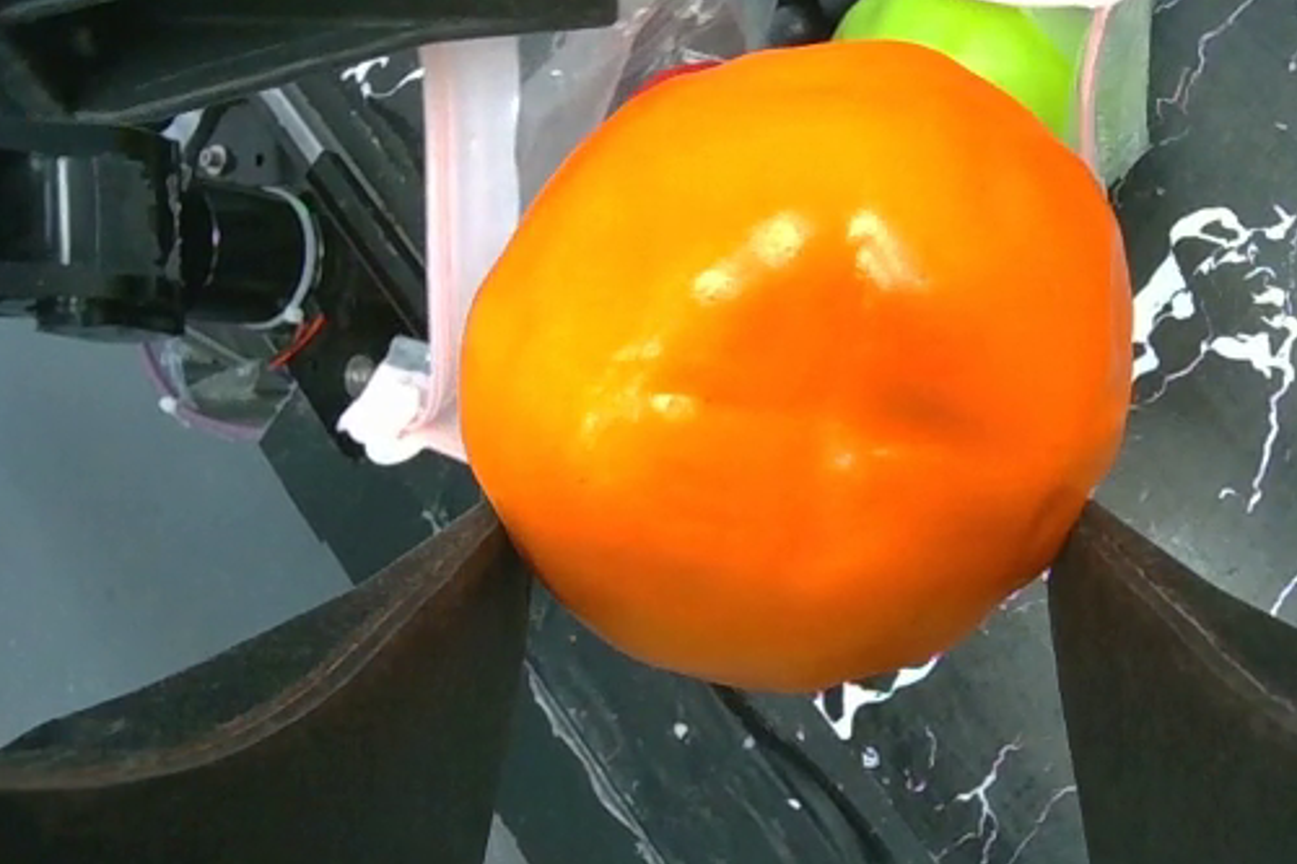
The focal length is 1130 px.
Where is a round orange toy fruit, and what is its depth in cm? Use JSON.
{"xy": [800, 341], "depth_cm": 11.2}
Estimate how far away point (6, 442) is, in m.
0.64
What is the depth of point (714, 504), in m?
0.12
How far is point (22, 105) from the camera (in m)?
0.15
